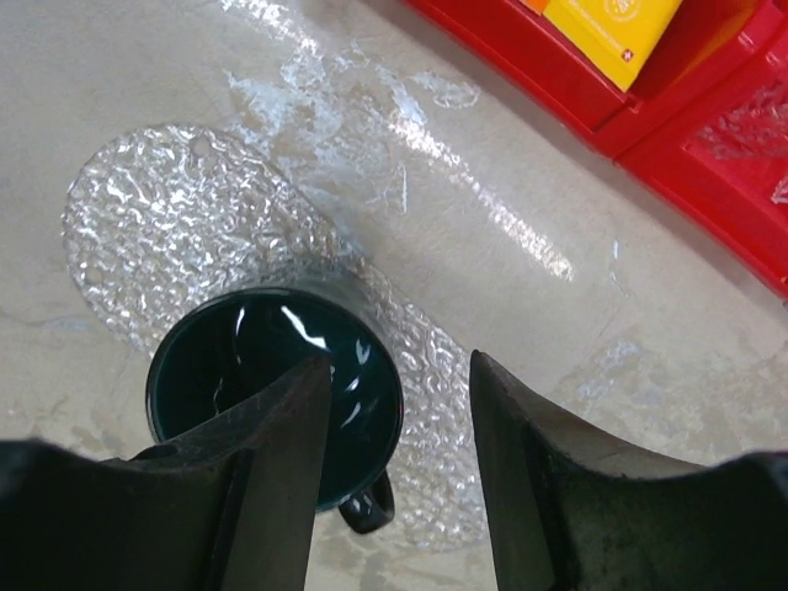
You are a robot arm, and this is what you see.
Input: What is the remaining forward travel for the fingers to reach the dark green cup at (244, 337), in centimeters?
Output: 3.2 centimeters.
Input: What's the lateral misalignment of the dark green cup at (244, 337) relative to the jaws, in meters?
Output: Left by 0.063 meters.
